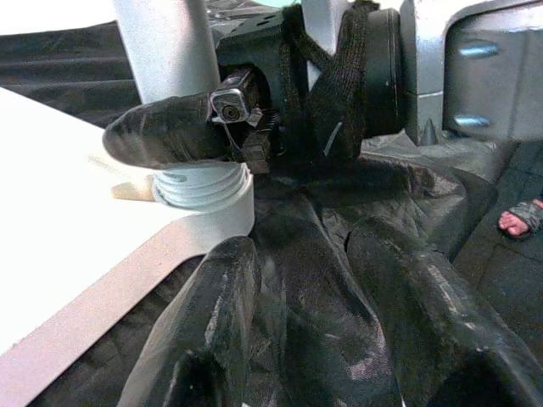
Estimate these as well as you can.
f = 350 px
I'd like the distance from the camera to the spot at (185, 211). Tell me briefly.
Answer:
Around 14.8 cm.
What is the distance between the camera and the spot at (165, 95)? Answer in a sentence.
Answer:
The spot at (165, 95) sits about 12.0 cm away.
Tell me how far into the scene the spot at (377, 94) sits, measured from the camera. Answer in a sentence.
Answer:
I'd say 11.1 cm.
What is the distance between the camera and the spot at (166, 263)? Answer in a sentence.
Answer:
It's 14.8 cm away.
What's the range from the camera to the spot at (431, 282)? Answer in a sentence.
Answer:
The depth is 6.4 cm.
Please verify whether the lens is less than 22 cm from the spot at (271, 46). Return a boolean.
Answer:
true
Next, the distance between the spot at (165, 95) and the spot at (431, 282). Tell me briefly.
Answer:
Estimated: 10.2 cm.
How far does the spot at (473, 125) lie from the point of view of this shot? Tell me briefly.
Answer:
About 10.3 cm from the camera.
